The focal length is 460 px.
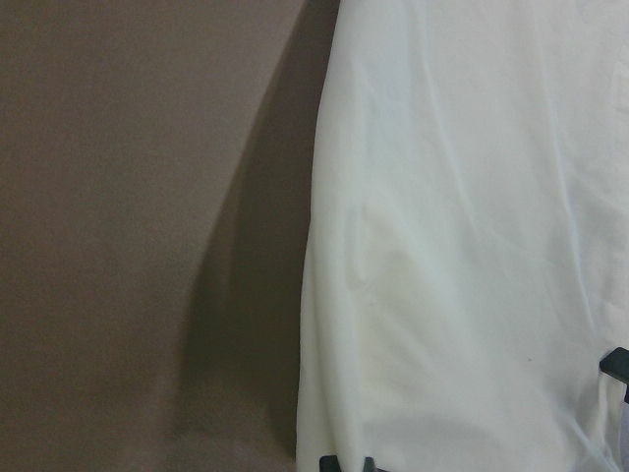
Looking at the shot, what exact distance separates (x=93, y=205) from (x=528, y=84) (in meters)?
0.279

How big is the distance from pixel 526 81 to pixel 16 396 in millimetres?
321

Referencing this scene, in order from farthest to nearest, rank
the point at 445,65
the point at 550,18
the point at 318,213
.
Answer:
the point at 550,18
the point at 445,65
the point at 318,213

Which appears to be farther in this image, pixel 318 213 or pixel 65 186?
pixel 318 213

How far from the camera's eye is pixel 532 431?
268 mm

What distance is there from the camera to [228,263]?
0.583 ft

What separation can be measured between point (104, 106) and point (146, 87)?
17 millimetres

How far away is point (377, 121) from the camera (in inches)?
8.80

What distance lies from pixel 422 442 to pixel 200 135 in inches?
6.76

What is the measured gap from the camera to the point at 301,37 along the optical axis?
20.7cm

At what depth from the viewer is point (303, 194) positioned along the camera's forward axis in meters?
0.200

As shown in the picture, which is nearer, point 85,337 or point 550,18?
point 85,337

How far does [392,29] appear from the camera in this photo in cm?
23.6

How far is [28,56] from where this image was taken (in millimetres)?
147

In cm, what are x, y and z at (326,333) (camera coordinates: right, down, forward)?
(0.4, 3.6, 17.3)

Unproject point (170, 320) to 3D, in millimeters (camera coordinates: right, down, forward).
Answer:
(-52, 29, 164)

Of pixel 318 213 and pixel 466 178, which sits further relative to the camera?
pixel 466 178

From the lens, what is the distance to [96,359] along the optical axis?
0.490 feet

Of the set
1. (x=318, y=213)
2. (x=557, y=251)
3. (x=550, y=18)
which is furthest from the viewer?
(x=550, y=18)

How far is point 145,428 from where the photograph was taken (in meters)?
0.155

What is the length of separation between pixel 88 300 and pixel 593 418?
1.058 feet

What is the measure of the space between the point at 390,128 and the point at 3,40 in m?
0.161

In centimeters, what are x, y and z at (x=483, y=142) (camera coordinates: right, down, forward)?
(10.0, -5.7, 27.1)
